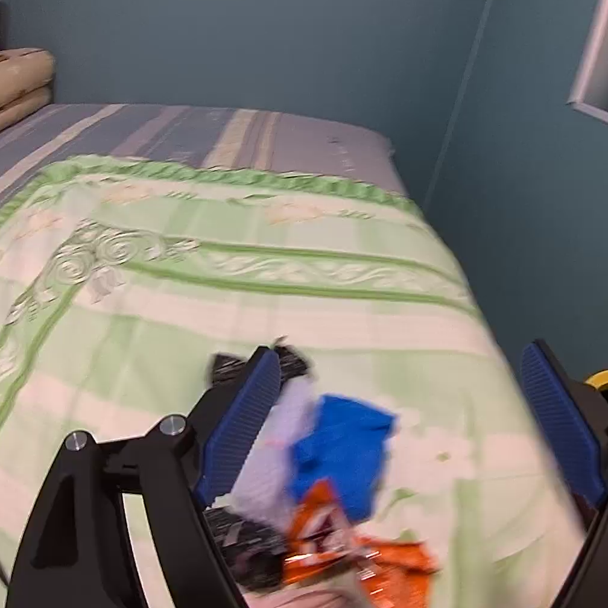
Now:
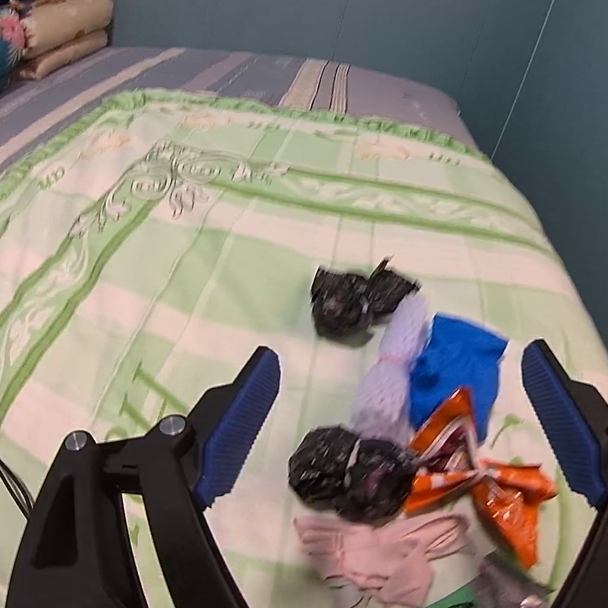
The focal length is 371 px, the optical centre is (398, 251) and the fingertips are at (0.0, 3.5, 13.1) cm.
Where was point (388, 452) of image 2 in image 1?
[262, 534]
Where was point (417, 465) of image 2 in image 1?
[295, 543]
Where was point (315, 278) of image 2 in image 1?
[213, 362]
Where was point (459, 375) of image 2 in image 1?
[338, 458]
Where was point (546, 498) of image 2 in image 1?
[430, 572]
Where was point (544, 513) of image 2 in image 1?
[438, 582]
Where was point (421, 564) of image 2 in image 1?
out of view
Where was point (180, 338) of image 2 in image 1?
[101, 424]
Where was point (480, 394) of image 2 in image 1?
[358, 477]
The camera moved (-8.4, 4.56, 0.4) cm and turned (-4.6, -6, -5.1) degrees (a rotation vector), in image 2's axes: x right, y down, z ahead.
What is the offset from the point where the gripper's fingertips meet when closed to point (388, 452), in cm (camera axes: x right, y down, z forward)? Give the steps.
Same point in image 1: (262, 534)
Lens distortion: too large to triangulate
Depth by eye ≈ 20.3 cm
Right of the camera ≈ -0.7 cm
Down from the camera ≈ 12.3 cm
Offset = (right, down, depth) − fingertips = (-0.7, 12.3, 20.3) − (0.0, 3.5, 13.1) = (-0.7, 8.8, 7.2) cm
Would closing now pinch that exact spot? no
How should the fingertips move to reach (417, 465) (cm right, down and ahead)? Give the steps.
Same point in image 1: (295, 543)
Lens distortion: too large to triangulate
Depth by eye ≈ 20.2 cm
Right of the camera ≈ 1.1 cm
Down from the camera ≈ 13.2 cm
Offset = (right, down, depth) − fingertips = (1.1, 13.2, 20.2) − (0.0, 3.5, 13.1) = (1.1, 9.7, 7.1) cm
Would closing now pinch that exact spot? no
